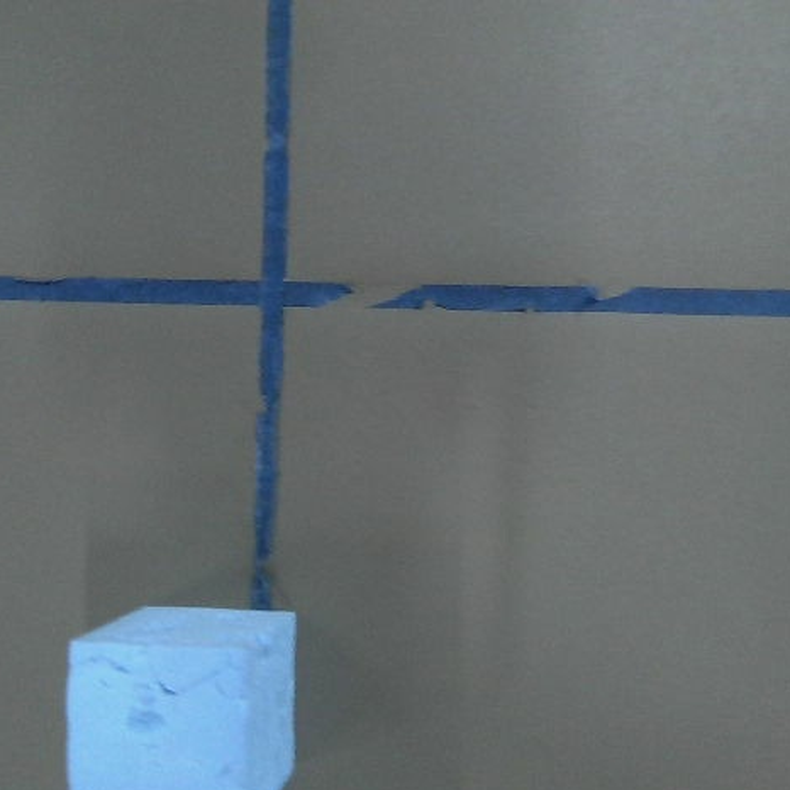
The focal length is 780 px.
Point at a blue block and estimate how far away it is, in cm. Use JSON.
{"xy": [178, 690], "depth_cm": 23.5}
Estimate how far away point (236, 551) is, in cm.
30.2
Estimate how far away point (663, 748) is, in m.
0.285
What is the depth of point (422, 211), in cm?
30.1
